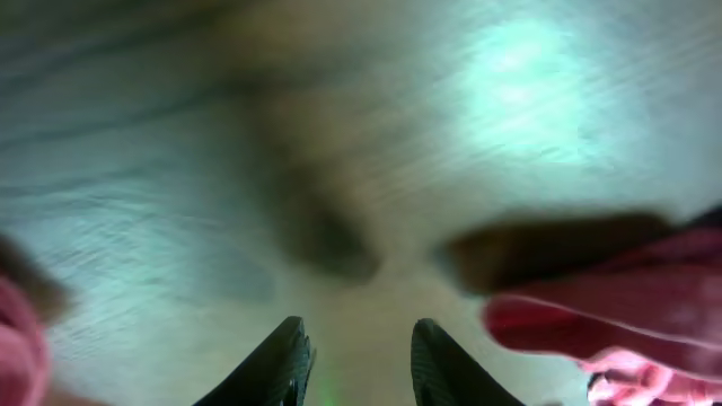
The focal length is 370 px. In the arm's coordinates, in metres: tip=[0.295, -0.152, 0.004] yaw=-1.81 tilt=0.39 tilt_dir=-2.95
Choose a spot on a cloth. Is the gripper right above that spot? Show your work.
Cloth: at (627, 317)
Going straight down, the gripper lands at: (349, 291)
Error right in the image ≈ 0.063 m
Error up in the image ≈ 0.011 m (as if seen from straight overhead; perspective puts the point's pixel below the landing spot)
Image right, in the arm's axes = (cos(yaw), sin(yaw)) = (cos(-1.81), sin(-1.81)) = (-0.237, -0.972)
Image up, in the arm's axes = (-sin(yaw), cos(yaw)) = (0.972, -0.237)
Move = error right × image right + error up × image up = 0.063 × (-0.237, -0.972) + 0.011 × (0.972, -0.237) = (-0.004, -0.064) m
Target = tip + move = (0.295, -0.152) + (-0.004, -0.064) = (0.291, -0.216) m
Distance to move = √((-0.004)² + (-0.064)²) = 0.064 m
Lined up (within 0.02 m)? 0.064 ≥ 0.02, so no
